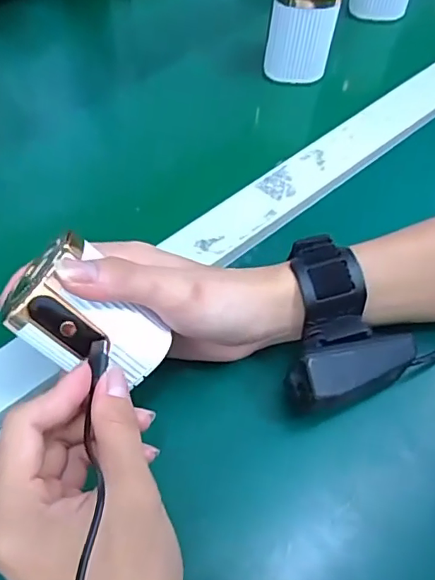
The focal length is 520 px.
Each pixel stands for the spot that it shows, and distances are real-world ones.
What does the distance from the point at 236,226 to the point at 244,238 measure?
11mm

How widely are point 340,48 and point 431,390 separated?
55.4 cm

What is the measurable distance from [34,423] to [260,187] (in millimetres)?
277

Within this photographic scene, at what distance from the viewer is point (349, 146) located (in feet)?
1.503

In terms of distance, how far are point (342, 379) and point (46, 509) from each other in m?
0.173

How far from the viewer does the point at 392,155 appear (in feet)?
1.480

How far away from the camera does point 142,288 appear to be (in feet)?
0.787

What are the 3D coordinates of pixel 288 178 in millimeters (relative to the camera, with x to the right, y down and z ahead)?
(50, -78, 427)

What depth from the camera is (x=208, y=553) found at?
0.895 feet

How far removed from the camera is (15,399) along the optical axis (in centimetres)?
29.7

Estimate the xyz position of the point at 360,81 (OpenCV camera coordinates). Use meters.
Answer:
(0.184, -0.268, 0.791)

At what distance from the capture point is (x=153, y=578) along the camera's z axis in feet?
0.592

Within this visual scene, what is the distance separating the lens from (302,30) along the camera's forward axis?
1.578 ft

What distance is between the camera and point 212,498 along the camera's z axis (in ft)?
0.962

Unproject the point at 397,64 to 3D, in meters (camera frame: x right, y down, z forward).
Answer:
(0.229, -0.283, 0.783)

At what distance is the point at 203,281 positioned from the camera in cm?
26.5
